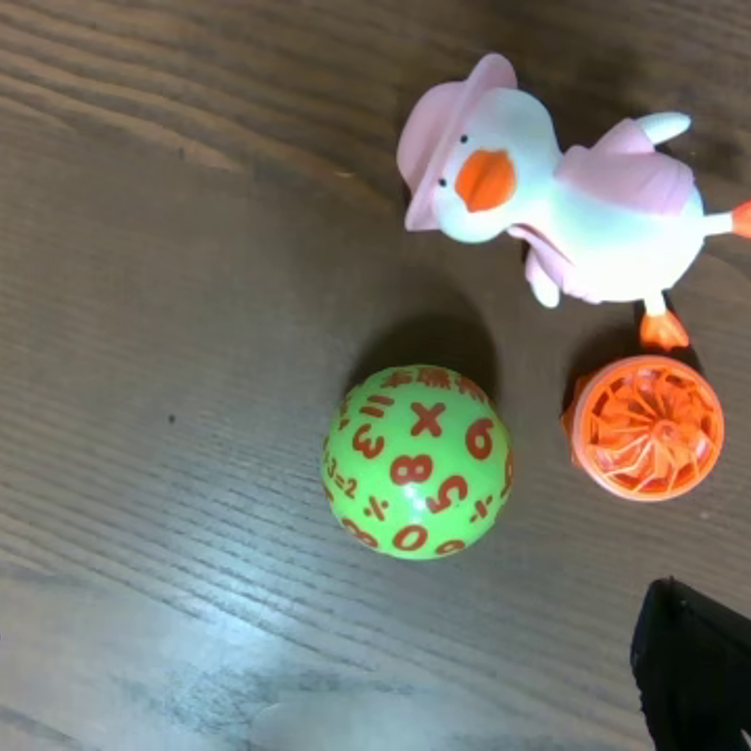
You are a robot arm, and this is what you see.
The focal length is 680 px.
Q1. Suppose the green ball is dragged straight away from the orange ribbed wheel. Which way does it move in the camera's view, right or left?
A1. Left.

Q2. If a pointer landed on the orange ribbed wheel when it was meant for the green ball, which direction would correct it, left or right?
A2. Left.

